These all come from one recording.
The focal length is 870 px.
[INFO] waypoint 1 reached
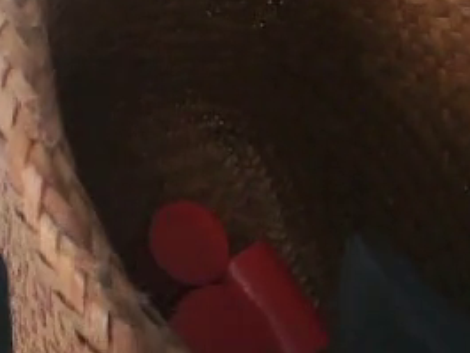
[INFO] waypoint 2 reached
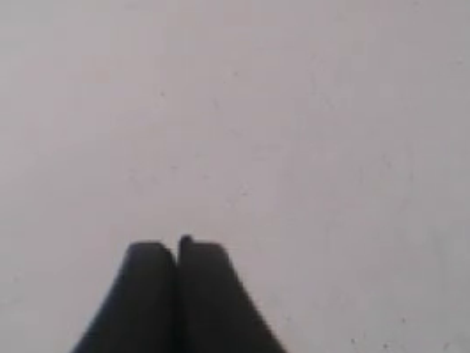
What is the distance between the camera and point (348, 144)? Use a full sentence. From the lens, point (348, 144) is about 38.7 cm away.
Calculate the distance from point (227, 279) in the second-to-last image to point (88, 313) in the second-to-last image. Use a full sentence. distance from point (227, 279) in the second-to-last image to point (88, 313) in the second-to-last image is roughly 23.5 cm
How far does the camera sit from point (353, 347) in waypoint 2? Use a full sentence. Point (353, 347) in waypoint 2 sits 30.7 cm from the camera.
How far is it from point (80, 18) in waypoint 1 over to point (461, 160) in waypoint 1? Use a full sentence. The actual distance between point (80, 18) in waypoint 1 and point (461, 160) in waypoint 1 is close to 17.7 cm.
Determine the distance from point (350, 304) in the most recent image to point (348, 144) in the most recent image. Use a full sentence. The distance of point (350, 304) in the most recent image from point (348, 144) in the most recent image is about 8.9 cm.
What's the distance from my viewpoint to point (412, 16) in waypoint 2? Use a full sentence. The distance between the lens and point (412, 16) in waypoint 2 is 45.7 cm.
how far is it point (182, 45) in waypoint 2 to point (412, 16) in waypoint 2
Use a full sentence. The distance separating point (182, 45) in waypoint 2 and point (412, 16) in waypoint 2 is roughly 12.3 cm.
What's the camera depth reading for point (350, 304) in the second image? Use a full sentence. From where the picture was taken, point (350, 304) in the second image is about 32.0 cm away.
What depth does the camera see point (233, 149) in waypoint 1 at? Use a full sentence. The camera sees point (233, 149) in waypoint 1 at a depth of 44.0 cm.
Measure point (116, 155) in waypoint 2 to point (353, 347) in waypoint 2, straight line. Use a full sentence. From point (116, 155) in waypoint 2 to point (353, 347) in waypoint 2 it is 15.2 cm.
